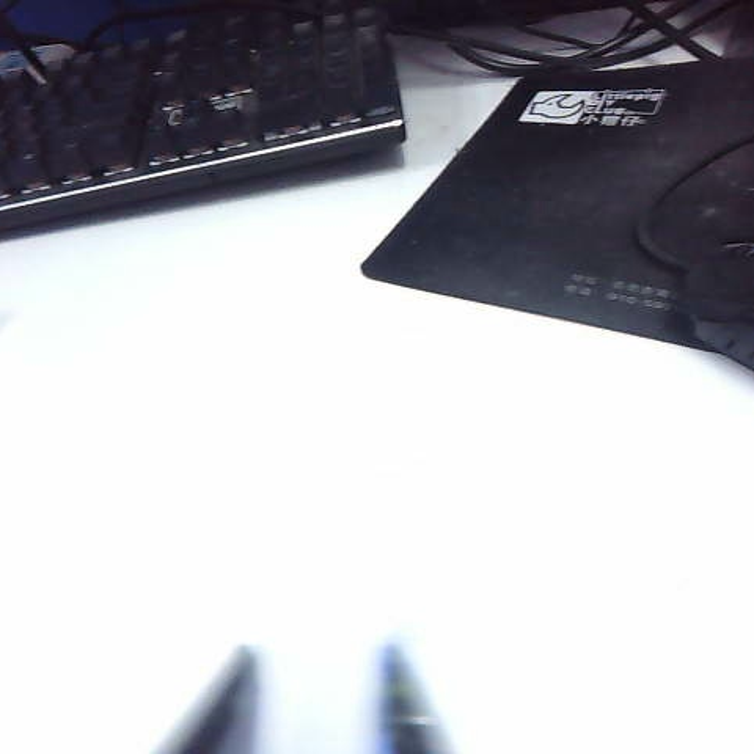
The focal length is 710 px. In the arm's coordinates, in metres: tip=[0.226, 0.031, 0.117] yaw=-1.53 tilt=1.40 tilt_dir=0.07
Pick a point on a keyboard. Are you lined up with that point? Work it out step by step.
Keyboard: at (124, 124)
Going straight down, the gripper lands: below the picture
Error right in the picture ≈ -0.155 m
Error up in the picture ≈ 0.347 m
Picture right, in the arm's axes = (cos(yaw), sin(yaw)) = (cos(-1.53), sin(-1.53)) = (0.041, -0.999)
Picture up, in the arm's axes = (-sin(yaw), cos(yaw)) = (0.999, 0.041)
Move = error right × picture right + error up × picture up = -0.155 × (0.041, -0.999) + 0.347 × (0.999, 0.041) = (0.340, 0.169) m
New position = tip + move = (0.226, 0.031) + (0.340, 0.169) = (0.566, 0.200) m
Distance to move = √(0.340² + 0.169²) = 0.380 m
Lined up (within 0.02 m)? 0.380 ≥ 0.02, so no
